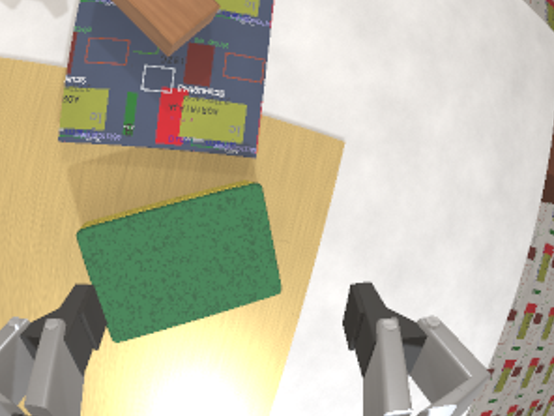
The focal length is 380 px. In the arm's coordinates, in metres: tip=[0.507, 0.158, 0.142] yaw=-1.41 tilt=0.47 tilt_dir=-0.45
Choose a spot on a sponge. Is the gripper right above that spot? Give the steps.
Sponge: pixel (180, 259)
Spot straight below the gripper: (185, 246)
Offset right in the image ≈ -0.003 m
Offset up in the image ≈ -0.008 m
Image right, in the arm's axes = (cos(yaw), sin(yaw)) = (cos(-1.41), sin(-1.41)) = (0.160, -0.987)
Image up, in the arm's axes = (-sin(yaw), cos(yaw)) = (0.987, 0.160)
Move = offset right · image right + offset up · image up = -0.003 · (0.160, -0.987) + (-0.008) · (0.987, 0.160) = (-0.008, 0.002) m
Goal = tip + move = (0.507, 0.158) + (-0.008, 0.002) = (0.499, 0.160) m
Length of the move = √((-0.008)² + 0.002²) = 0.008 m
Lined up (within 0.02 m)? 0.008 < 0.02, so yes
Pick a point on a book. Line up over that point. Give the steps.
Book: pixel (204, 70)
Spot straight below the gripper: (185, 246)
Offset right in the image ≈ 0.017 m
Offset up in the image ≈ 0.108 m
Image right, in the arm's axes = (cos(yaw), sin(yaw)) = (cos(-1.41), sin(-1.41)) = (0.160, -0.987)
Image up, in the arm's axes = (-sin(yaw), cos(yaw)) = (0.987, 0.160)
Move = offset right · image right + offset up · image up = 0.017 · (0.160, -0.987) + 0.108 · (0.987, 0.160) = (0.109, 0.001) m
Goal = tip + move = (0.507, 0.158) + (0.109, 0.001) = (0.616, 0.159) m
Length of the move = √(0.109² + 0.001²) = 0.109 m
Lined up already (within 0.02 m)? 0.109 ≥ 0.02, so no
